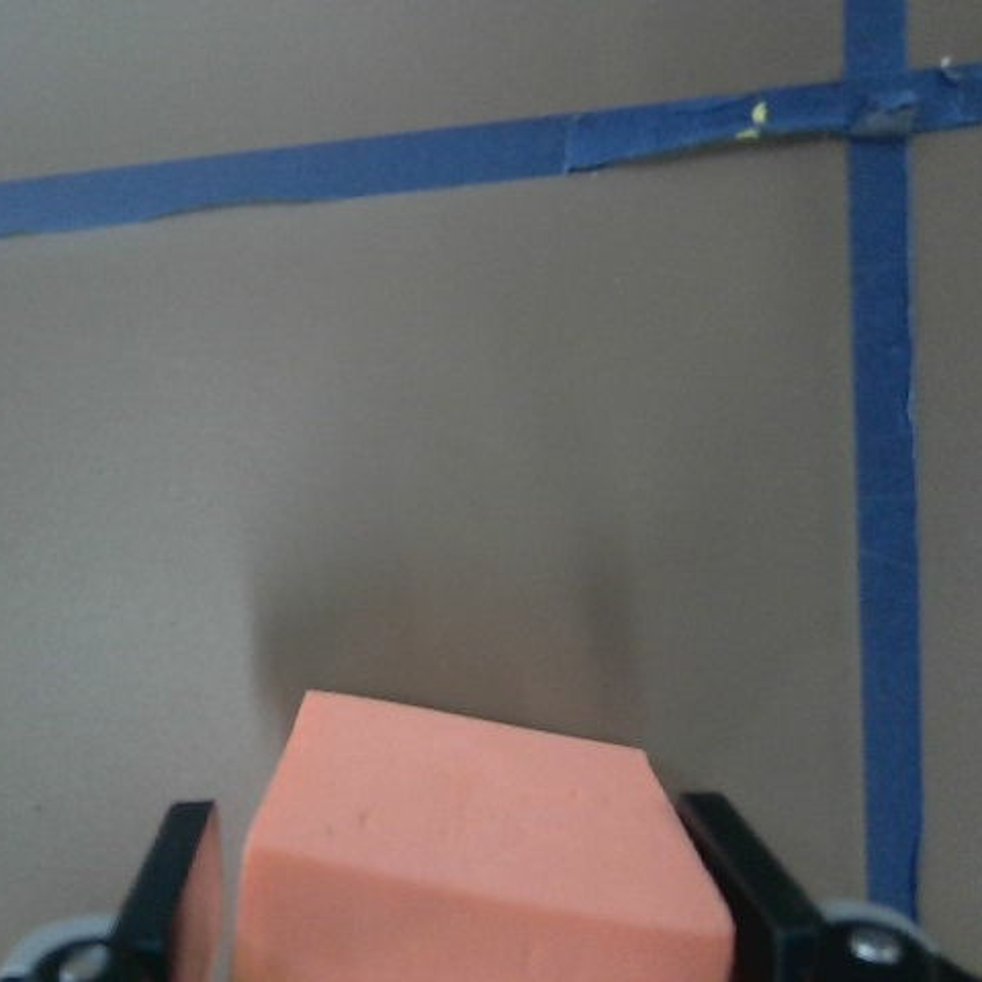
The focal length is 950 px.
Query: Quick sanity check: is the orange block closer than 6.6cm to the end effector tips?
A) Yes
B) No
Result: A)
